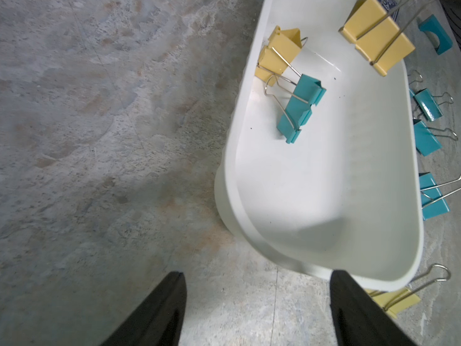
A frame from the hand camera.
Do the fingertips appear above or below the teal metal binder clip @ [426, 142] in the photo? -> below
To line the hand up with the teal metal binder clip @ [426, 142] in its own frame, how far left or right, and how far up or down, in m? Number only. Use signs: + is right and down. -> 0.254, 0.029
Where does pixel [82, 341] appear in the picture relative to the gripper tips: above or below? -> below
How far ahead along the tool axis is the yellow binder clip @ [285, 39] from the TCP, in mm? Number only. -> 153
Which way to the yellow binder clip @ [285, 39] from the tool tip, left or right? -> right
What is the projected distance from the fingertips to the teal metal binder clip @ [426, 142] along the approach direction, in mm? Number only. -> 231
